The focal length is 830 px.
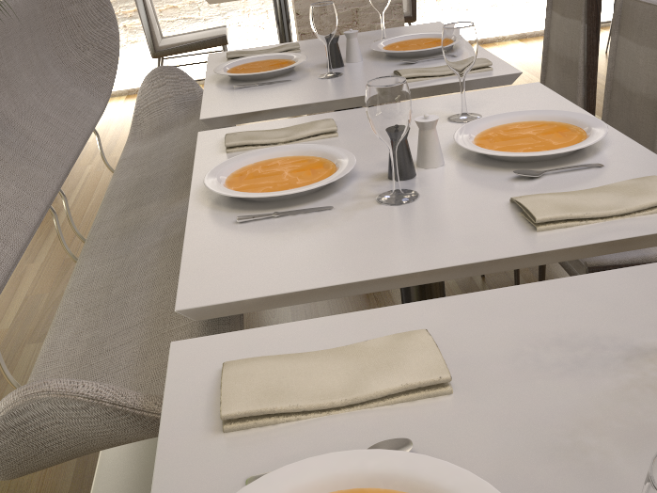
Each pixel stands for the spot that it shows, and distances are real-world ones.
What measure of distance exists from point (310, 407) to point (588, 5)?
223 centimetres

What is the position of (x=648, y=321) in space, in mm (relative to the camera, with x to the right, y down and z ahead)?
(415, 96, 1092)

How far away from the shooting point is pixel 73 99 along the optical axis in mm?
3059

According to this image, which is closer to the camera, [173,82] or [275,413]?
[275,413]

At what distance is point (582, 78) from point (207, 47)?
3.07m

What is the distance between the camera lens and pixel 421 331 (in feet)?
3.65

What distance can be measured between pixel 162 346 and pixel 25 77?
1480mm

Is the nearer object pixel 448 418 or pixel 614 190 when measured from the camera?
pixel 448 418

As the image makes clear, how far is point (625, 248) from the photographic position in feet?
4.44

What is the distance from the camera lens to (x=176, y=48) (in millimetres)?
5315

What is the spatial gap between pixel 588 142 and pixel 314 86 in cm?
107

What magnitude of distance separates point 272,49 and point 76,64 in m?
0.82

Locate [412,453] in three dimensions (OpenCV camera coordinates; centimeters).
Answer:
(8, 21, 86)

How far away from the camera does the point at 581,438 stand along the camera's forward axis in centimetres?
90

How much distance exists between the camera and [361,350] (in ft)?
3.59

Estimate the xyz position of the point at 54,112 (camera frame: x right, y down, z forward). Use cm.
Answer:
(-94, -46, 282)

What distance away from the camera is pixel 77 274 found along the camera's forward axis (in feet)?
7.39

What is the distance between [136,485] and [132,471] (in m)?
0.06

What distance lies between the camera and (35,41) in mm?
3001

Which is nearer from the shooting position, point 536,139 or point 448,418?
point 448,418

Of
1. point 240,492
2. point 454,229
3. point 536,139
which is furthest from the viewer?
point 536,139

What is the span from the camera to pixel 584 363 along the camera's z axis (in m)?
1.02

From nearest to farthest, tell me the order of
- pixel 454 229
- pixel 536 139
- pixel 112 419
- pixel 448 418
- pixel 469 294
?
pixel 448 418 → pixel 469 294 → pixel 112 419 → pixel 454 229 → pixel 536 139
